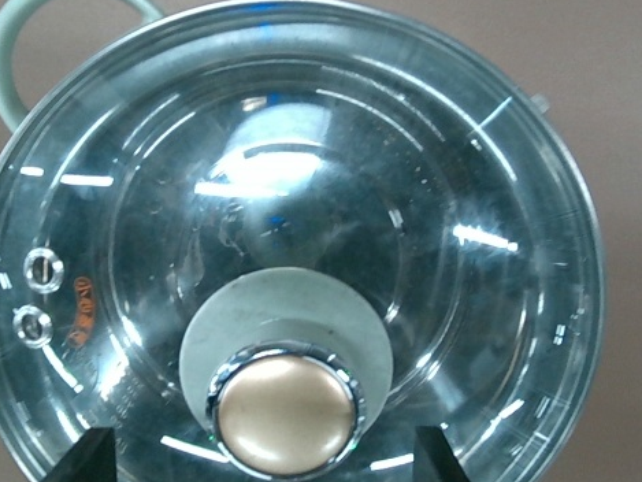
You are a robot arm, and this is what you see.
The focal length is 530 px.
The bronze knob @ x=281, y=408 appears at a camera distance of 15.1 centimetres.
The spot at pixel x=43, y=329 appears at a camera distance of 20.1 centimetres.
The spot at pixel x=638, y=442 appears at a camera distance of 38.5 centimetres.
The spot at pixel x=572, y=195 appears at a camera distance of 20.3 centimetres.
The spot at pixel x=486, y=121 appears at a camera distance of 20.1 centimetres.
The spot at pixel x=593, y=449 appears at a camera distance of 38.3 centimetres.
